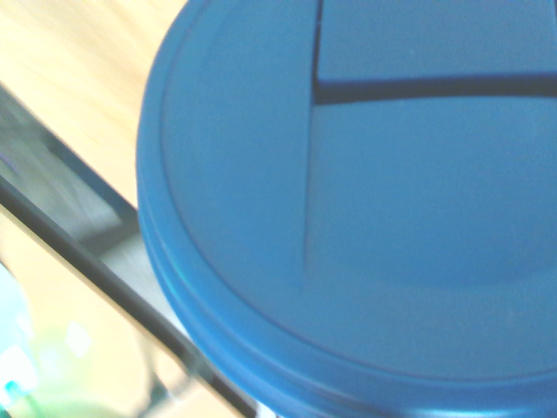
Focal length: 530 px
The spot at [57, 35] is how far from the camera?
38.1cm
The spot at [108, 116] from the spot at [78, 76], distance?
3.5cm
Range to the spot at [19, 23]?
38.0cm
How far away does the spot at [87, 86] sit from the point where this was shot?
38.6cm
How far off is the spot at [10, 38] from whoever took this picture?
38.2cm
